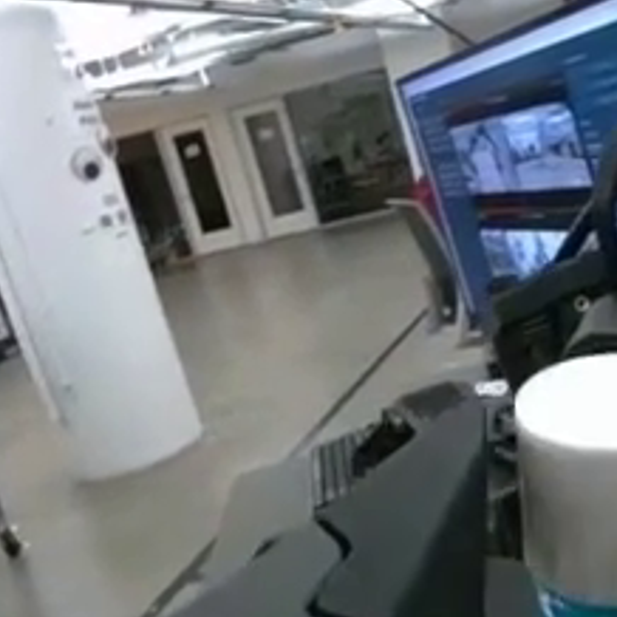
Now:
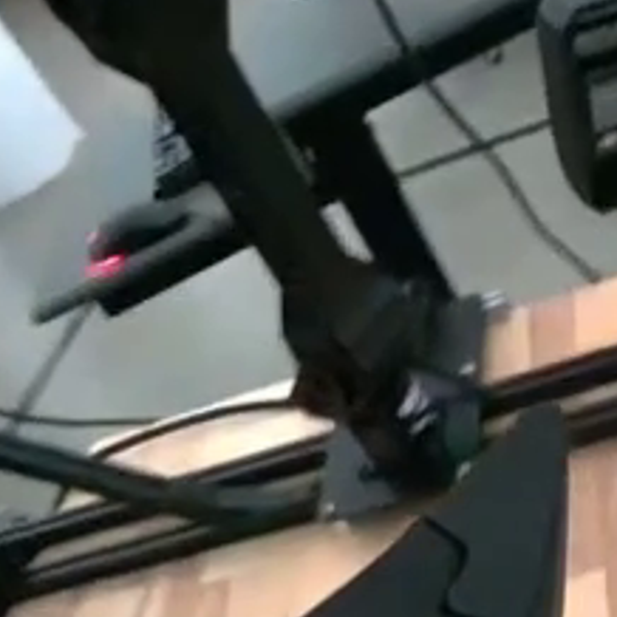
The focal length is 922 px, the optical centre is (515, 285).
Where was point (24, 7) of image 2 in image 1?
[179, 289]
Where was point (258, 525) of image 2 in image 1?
out of view
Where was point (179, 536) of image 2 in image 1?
out of view
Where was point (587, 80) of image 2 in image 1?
moved
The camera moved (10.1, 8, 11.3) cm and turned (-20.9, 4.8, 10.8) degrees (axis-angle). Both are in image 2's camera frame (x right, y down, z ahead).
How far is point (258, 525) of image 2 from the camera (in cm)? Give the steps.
In image 1: out of view, so can't triangulate
Depth by eye ~ 68.7 cm
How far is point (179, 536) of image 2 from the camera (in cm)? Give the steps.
In image 1: out of view, so can't triangulate
Depth by eye ~ 70.6 cm
